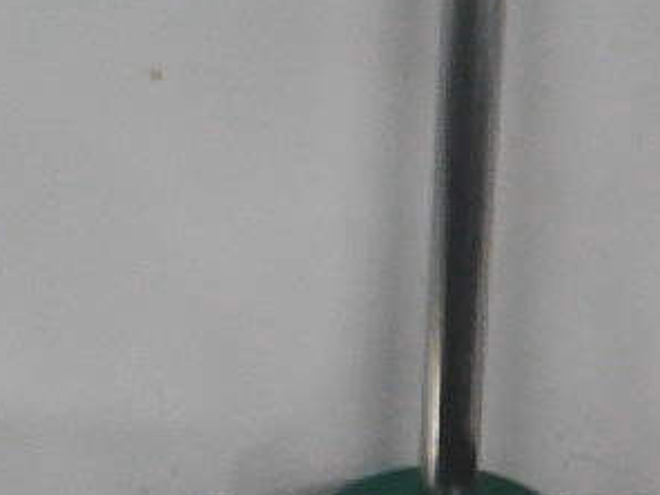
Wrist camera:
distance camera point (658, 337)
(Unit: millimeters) ~114 mm.
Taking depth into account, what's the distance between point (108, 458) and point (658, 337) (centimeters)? ~6.1 cm.
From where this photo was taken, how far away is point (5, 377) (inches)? ~4.8 in.
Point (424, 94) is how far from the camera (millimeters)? ~110 mm.
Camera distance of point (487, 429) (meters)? ~0.117 m.
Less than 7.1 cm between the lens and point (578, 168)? Nope.
